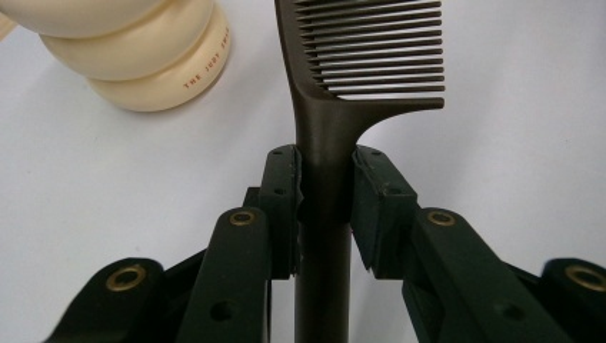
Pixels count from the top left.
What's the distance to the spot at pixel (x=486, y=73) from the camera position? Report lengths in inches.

7.6

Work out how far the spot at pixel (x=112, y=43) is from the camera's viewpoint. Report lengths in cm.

15.4

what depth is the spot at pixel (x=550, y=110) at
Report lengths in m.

0.180

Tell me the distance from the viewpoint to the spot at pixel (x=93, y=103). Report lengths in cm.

22.0

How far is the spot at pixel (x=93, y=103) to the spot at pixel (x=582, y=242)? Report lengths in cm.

30.6

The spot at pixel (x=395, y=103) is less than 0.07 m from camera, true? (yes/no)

no

